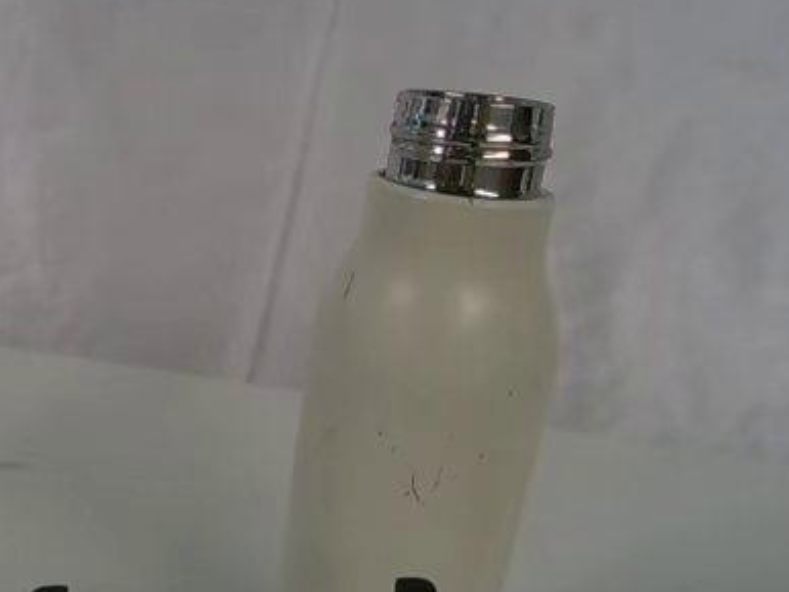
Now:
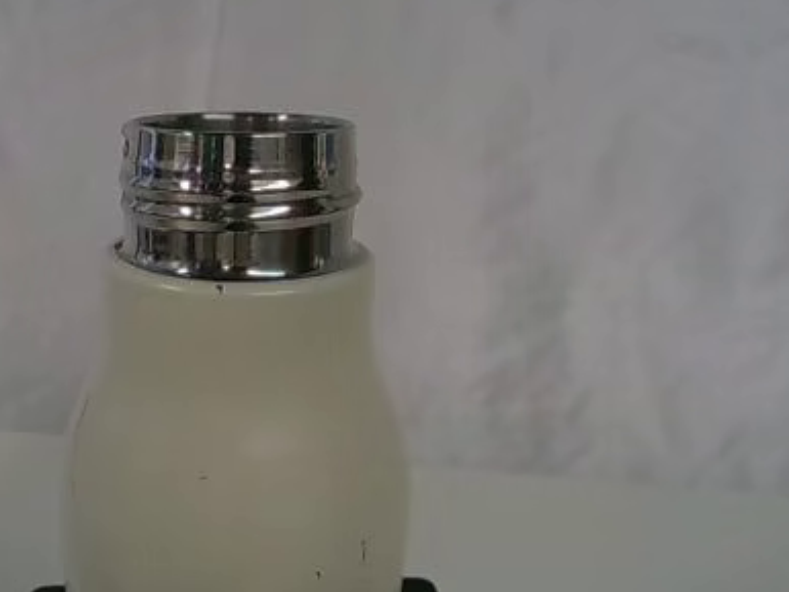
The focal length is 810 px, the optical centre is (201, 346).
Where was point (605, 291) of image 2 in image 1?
[649, 277]
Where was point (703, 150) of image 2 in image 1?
[748, 159]
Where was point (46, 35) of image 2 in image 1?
[175, 15]
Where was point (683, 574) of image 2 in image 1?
[704, 513]
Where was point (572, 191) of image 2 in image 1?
[629, 187]
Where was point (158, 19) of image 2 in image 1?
[278, 8]
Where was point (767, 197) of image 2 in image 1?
out of view
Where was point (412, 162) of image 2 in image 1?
hidden
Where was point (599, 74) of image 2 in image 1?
[662, 85]
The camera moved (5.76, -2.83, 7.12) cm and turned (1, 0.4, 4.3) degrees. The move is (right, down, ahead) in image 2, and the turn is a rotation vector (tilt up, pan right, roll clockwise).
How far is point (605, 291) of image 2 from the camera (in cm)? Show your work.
Same point in image 1: (649, 277)
Lens distortion: small
Without the rotation = (649, 277) rotated by (-1, -0.4, -4.3) degrees = (635, 258)
Shift in y = 258 - 291 = -33 px
Pixels from centre = 258 - 346 = -88 px
Depth = (focal length * move down - pixels from centre * move ahead) / shift = (810 * (-2.83) - (-88) * 7.12) / (-33) = (-2292.3 - (-626.56)) / (-33) = -1665.74 / (-33) = 50.5 cm
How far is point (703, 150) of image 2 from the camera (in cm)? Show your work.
Same point in image 1: (748, 159)
Lens distortion: small
Without the rotation = (748, 159) rotated by (-1, -0.4, -4.3) degrees = (723, 135)
Shift in x = 723 - 703 = 20 px
Pixels from centre = 723 - 201 = 522 px
Depth = (focal length * move right - pixels from centre * move ahead) / shift = (810 * 5.76 - 522 * 7.12) / 20 = (4665.6 - 3716.64) / 20 = 948.96 / 20 = 47.4 cm
